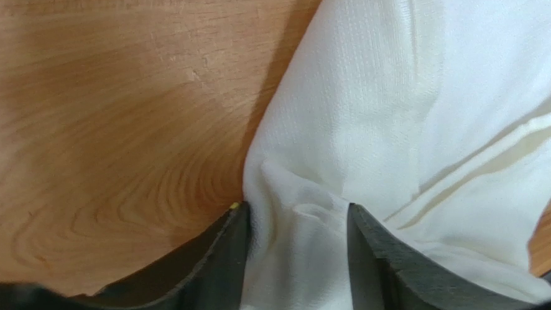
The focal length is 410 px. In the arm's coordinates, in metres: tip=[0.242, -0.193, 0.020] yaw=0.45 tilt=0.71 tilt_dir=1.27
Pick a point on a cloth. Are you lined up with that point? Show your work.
Cloth: at (466, 71)
Spot straight below the gripper: (297, 213)
Gap right in the image ~ 0.097 m
Gap up in the image ~ 0.043 m
Image right, in the arm's axes = (cos(yaw), sin(yaw)) = (cos(0.45), sin(0.45)) = (0.900, 0.435)
Image up, in the arm's axes = (-sin(yaw), cos(yaw)) = (-0.435, 0.900)
Move = gap right * image right + gap up * image up = 0.097 * (0.900, 0.435) + 0.043 * (-0.435, 0.900) = (0.069, 0.081) m
Goal = tip + move = (0.242, -0.193) + (0.069, 0.081) = (0.311, -0.112) m
Length of the move = sqrt(0.069**2 + 0.081**2) = 0.106 m
Lined up (within 0.02 m)? 0.106 >= 0.02, so no
